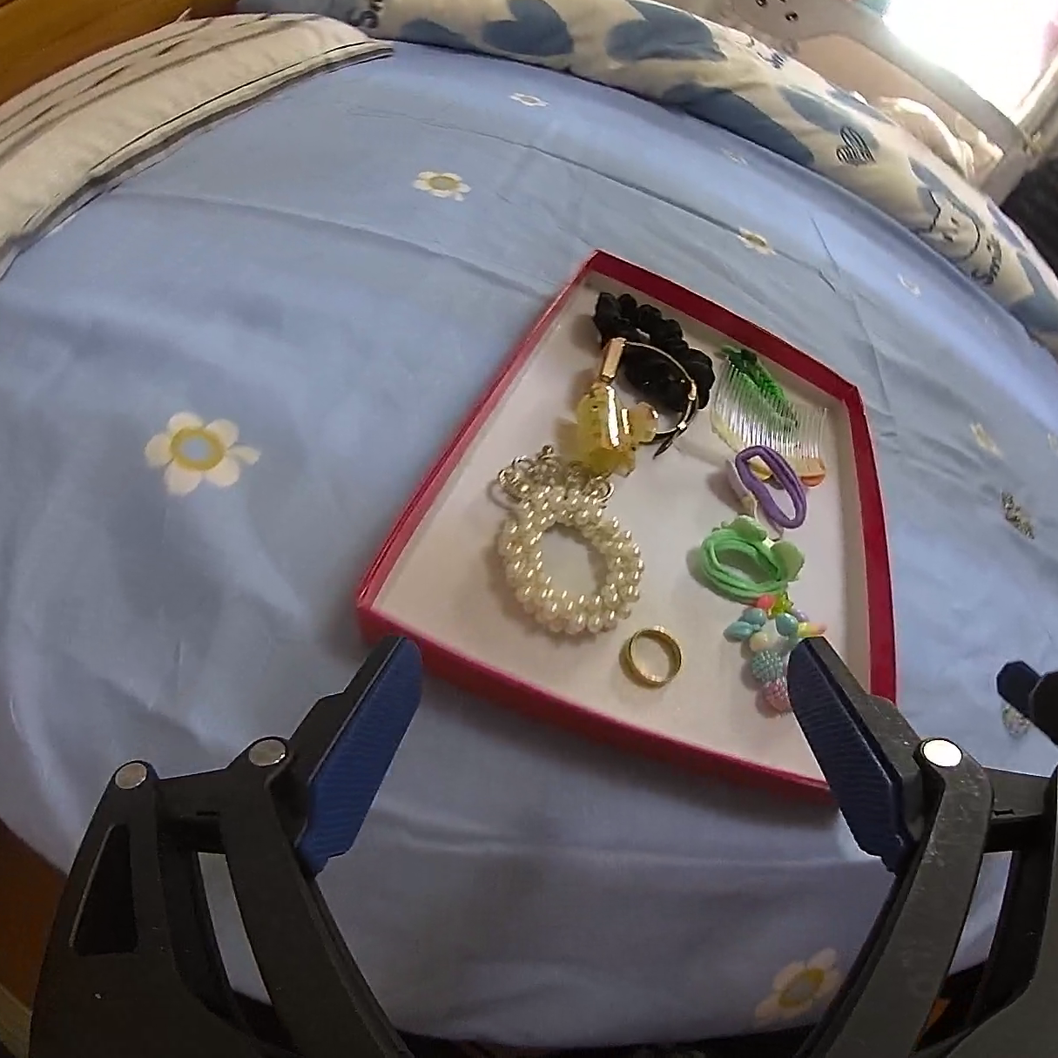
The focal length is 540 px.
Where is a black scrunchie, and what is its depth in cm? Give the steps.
Position in the image: (622, 317)
Endpoints: (598, 296), (706, 404)
Apparent size = sqrt((706 - 598)**2 + (404 - 296)**2) = 153 px
Real size ~ 9.0 cm
Distance = focal length * real size / apparent size = 540 * 9.0 / 153 = 31.8 cm
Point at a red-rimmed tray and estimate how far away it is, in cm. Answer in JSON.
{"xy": [434, 584], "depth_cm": 18.9}
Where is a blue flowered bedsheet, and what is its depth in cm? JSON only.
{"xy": [670, 57], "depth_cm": 66.3}
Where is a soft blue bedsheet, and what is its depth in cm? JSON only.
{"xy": [540, 886], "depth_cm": 14.0}
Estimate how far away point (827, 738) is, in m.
0.090
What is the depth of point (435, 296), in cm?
28.6
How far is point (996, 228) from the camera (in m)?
0.863
